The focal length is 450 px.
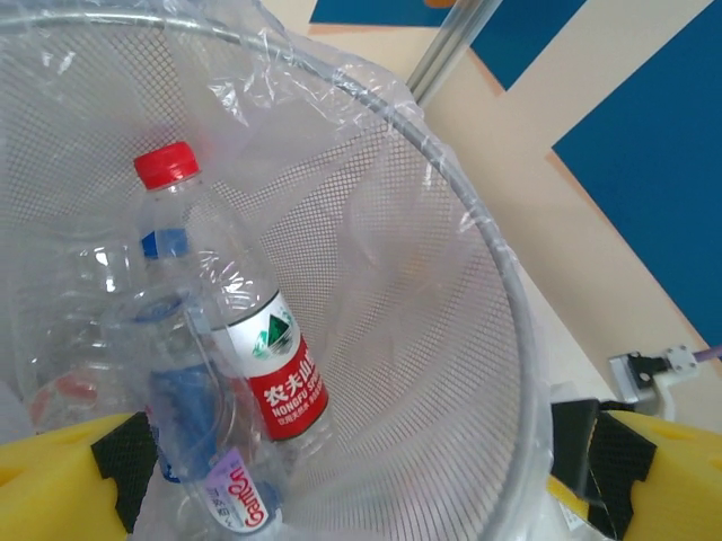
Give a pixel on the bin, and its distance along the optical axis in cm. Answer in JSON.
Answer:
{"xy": [496, 293], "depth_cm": 21.1}

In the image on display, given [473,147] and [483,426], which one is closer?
[483,426]

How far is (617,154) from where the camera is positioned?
0.584 meters

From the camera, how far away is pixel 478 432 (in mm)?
194

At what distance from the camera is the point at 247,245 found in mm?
281

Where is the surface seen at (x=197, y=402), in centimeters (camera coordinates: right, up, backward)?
(-9.0, -7.3, -24.2)

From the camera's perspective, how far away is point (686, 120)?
1.710 feet

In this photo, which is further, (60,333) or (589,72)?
(589,72)

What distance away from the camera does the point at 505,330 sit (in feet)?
0.669

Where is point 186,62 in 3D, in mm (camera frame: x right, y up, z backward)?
(-77, 91, -194)

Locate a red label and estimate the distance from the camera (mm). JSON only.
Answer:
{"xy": [291, 397], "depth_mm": 279}

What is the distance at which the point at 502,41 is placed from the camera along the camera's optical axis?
2.135 ft

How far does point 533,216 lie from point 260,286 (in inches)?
21.51

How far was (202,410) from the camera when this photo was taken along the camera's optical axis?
0.243 meters

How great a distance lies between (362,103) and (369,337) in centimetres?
14.2

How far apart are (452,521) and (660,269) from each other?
22.07 inches

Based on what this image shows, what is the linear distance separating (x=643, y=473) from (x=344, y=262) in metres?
0.208

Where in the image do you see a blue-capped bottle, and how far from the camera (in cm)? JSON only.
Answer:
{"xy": [169, 338], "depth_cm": 23.6}

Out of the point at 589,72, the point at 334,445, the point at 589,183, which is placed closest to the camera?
the point at 334,445

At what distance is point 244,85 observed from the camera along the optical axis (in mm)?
204
